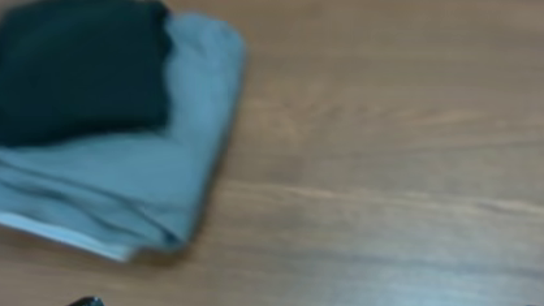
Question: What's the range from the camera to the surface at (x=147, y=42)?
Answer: 41.0 centimeters

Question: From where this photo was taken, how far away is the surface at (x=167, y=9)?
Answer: 48.4 centimeters

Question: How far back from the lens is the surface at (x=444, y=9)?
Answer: 59.7 centimeters

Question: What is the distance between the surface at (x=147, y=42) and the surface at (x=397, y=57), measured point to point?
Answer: 31.0 centimeters

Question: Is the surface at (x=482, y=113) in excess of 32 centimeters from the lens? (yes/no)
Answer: Yes

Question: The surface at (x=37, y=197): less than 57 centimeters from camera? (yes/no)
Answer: Yes

